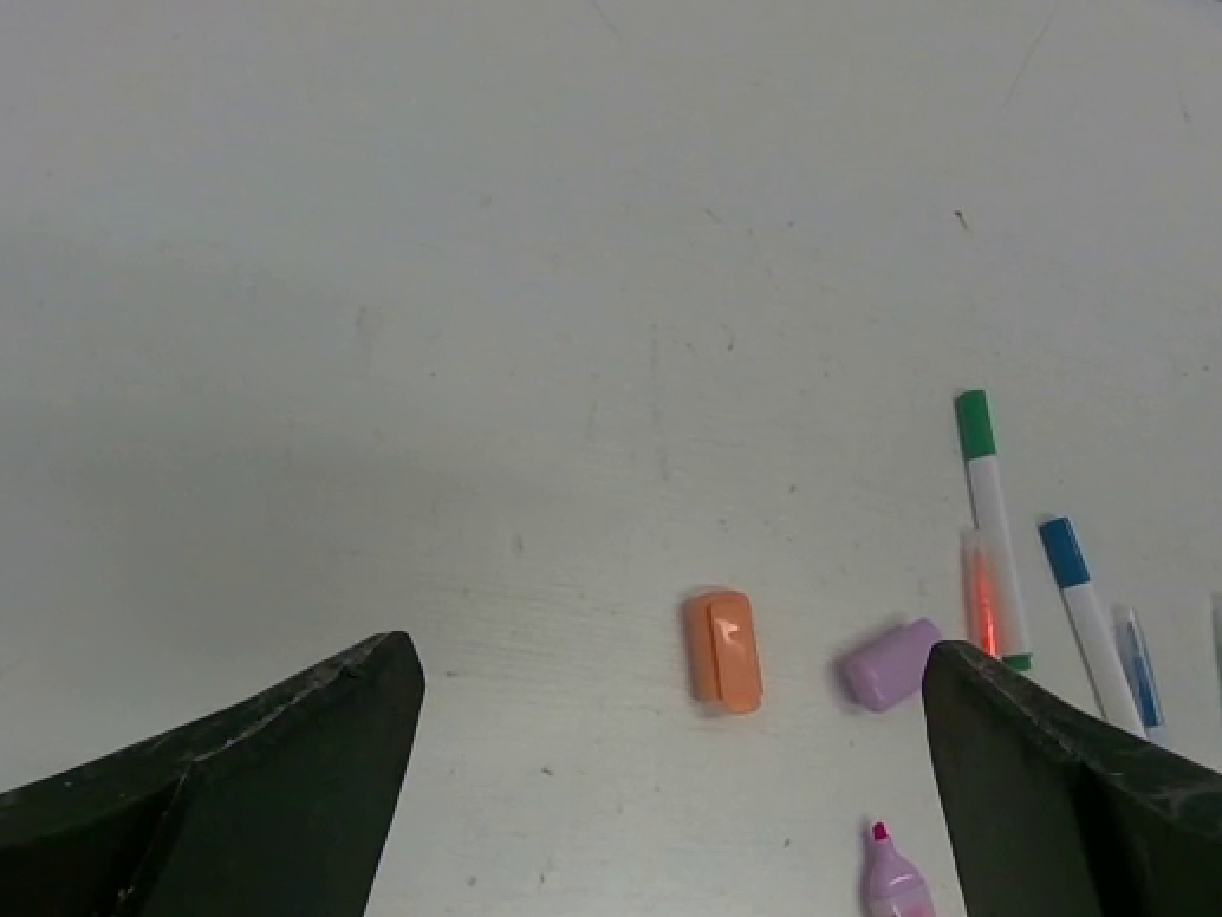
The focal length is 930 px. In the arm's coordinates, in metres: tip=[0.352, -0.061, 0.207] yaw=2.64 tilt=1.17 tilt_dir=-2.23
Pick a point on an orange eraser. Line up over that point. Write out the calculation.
Orange eraser: at (724, 648)
Spot straight below the gripper: (498, 734)
Gap right in the picture ≈ 0.077 m
Gap up in the picture ≈ 0.032 m
Picture right, in the arm's axes = (cos(yaw), sin(yaw)) = (cos(2.64), sin(2.64)) = (-0.877, 0.481)
Picture up, in the arm's axes = (-sin(yaw), cos(yaw)) = (-0.481, -0.877)
Move = gap right · picture right + gap up · picture up = 0.077 · (-0.877, 0.481) + 0.032 · (-0.481, -0.877) = (-0.083, 0.009) m
Goal = tip + move = (0.352, -0.061) + (-0.083, 0.009) = (0.269, -0.052) m
Length of the move = √((-0.083)² + 0.009²) = 0.083 m
Lined up before moving (within 0.02 m)? 0.083 ≥ 0.02, so no
